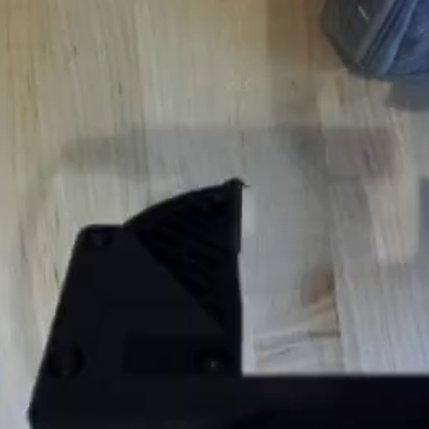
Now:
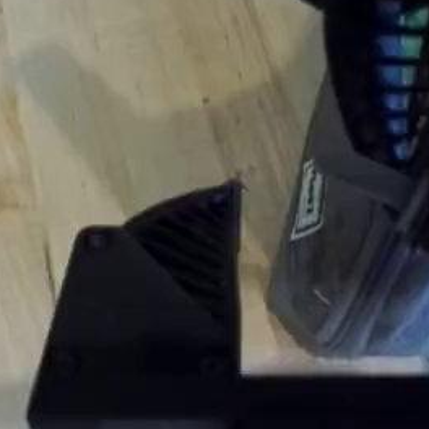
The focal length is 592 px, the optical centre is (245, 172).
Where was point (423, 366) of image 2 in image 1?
[426, 89]
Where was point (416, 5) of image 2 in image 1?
out of view
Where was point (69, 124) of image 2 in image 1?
out of view
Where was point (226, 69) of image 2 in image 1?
out of view
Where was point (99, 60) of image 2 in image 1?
out of view
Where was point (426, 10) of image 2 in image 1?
out of view
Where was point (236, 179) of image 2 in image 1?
out of view
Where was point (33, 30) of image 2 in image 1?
out of view
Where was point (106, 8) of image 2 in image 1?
out of view
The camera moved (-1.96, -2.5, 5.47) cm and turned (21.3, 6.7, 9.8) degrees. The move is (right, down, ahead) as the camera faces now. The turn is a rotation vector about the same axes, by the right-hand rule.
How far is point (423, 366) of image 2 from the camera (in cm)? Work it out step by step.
Match in image 1: (426, 89)
Lens distortion: small
With the camera's turn undone = (426, 89) rotated by (-21.3, -6.7, -9.8) degrees = (356, 287)
Parallax in y = 287 − 366 = -79 px
Pixels from centre = 287 − 172 = 115 px
Depth = (focal length × move down − pixels from centre × move ahead) ÷ parallax = (592 × (-2.5) − 115 × 5.47) ÷ (-79) = (-1480 − 629.05) ÷ (-79) = -2109.05 ÷ (-79) = 26.7 cm
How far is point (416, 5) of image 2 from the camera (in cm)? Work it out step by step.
Match in image 1: out of view, so can't triangulate
Depth ≈ 16.4 cm
